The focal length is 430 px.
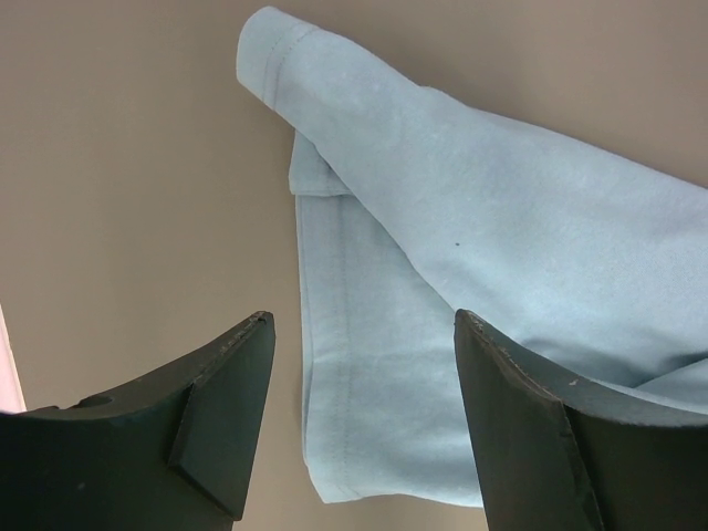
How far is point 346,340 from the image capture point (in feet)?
0.818

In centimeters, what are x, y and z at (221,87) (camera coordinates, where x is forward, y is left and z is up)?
(24.2, 7.8, 10.1)

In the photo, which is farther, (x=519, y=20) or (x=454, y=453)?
(x=454, y=453)

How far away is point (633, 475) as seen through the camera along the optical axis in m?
0.054

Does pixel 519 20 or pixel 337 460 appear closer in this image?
pixel 519 20

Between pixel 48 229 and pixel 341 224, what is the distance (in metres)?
0.203

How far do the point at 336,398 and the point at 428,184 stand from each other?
13.2 cm

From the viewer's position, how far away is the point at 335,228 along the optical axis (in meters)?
0.241

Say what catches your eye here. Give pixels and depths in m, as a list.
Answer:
- cloth [464,278]: 0.227 m

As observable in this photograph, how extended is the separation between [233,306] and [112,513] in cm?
20.6

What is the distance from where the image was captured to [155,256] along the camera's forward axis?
0.270 metres

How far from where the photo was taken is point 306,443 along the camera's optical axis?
256 millimetres

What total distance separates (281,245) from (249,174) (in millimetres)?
44

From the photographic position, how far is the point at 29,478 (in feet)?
0.155

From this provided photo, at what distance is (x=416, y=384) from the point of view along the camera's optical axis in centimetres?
24.2

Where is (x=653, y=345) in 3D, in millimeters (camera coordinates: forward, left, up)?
(197, -135, -37)

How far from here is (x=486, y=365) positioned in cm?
11.0

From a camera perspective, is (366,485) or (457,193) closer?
(457,193)
